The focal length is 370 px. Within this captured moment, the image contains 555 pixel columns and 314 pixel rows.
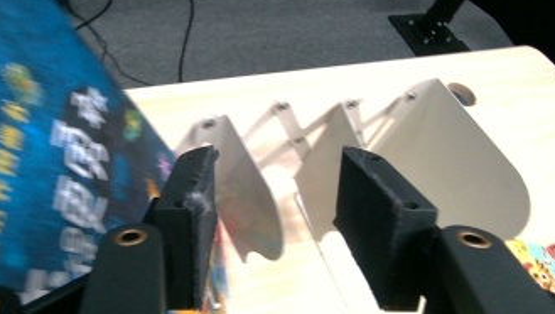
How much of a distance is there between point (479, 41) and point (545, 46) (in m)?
0.54

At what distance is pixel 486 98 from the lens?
59.9 centimetres

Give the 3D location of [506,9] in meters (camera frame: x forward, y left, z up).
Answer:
(1.586, -0.947, 0.614)

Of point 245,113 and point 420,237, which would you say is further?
point 245,113

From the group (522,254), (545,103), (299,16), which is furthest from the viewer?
(299,16)

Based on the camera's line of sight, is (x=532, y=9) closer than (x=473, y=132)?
No

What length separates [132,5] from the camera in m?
1.50

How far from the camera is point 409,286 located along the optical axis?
0.264 feet

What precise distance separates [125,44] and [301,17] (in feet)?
2.65

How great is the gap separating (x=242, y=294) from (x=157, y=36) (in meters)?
1.33

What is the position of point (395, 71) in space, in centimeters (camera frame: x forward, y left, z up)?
(58.4, -18.2, 13.3)

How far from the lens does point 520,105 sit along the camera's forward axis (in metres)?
0.61

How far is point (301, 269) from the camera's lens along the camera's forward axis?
37.5cm

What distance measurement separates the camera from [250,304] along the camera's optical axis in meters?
0.34

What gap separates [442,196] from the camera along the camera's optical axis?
0.34 meters

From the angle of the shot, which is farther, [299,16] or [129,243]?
[299,16]

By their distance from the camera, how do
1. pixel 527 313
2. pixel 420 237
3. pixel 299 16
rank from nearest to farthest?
pixel 527 313, pixel 420 237, pixel 299 16

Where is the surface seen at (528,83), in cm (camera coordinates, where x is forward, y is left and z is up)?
(64.7, -42.0, 12.4)

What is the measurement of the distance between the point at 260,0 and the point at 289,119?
159.7 cm

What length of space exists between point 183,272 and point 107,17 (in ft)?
5.33

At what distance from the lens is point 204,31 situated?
1523mm

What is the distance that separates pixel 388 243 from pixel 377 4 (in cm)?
206.9

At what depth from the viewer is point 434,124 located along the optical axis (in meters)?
0.33
